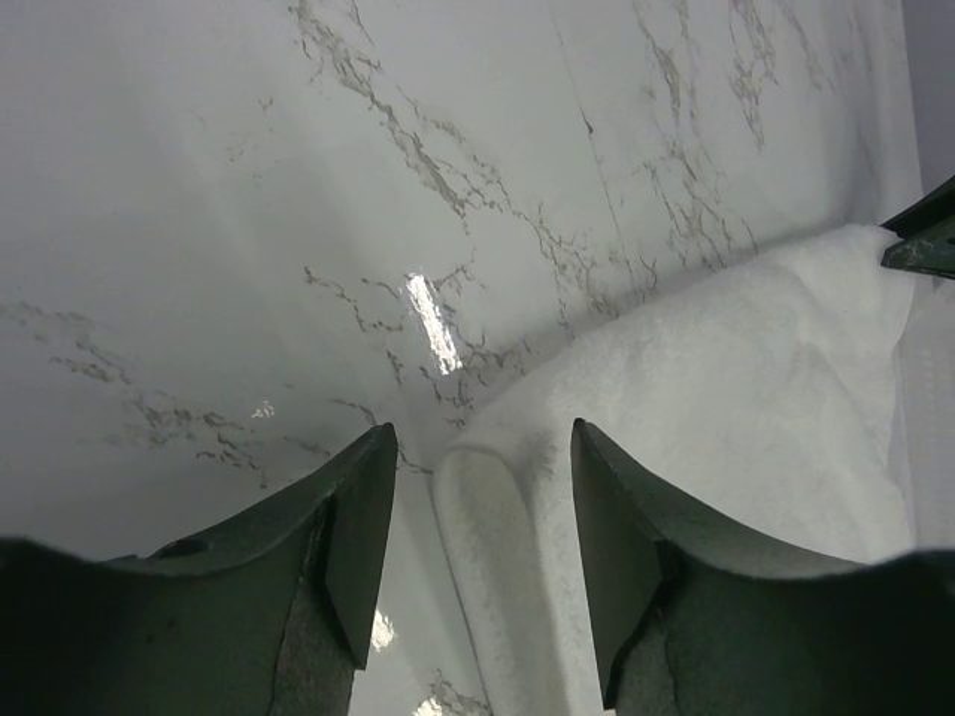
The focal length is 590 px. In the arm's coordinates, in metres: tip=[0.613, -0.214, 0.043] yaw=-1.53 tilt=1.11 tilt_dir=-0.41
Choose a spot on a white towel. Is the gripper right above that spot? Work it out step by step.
White towel: pixel (748, 384)
Going straight down, the gripper lands at: (421, 429)
Offset right in the picture ≈ 0.166 m
Offset up in the picture ≈ 0.014 m
Picture right, in the arm's axes = (cos(yaw), sin(yaw)) = (cos(-1.53), sin(-1.53)) = (0.041, -0.999)
Picture up, in the arm's axes = (-sin(yaw), cos(yaw)) = (0.999, 0.041)
Move = offset right × picture right + offset up × picture up = 0.166 × (0.041, -0.999) + 0.014 × (0.999, 0.041) = (0.021, -0.165) m
New position = tip + move = (0.613, -0.214) + (0.021, -0.165) = (0.634, -0.379) m
Length of the move = √(0.021² + (-0.165)²) = 0.166 m
Lined up (within 0.02 m)? 0.166 ≥ 0.02, so no
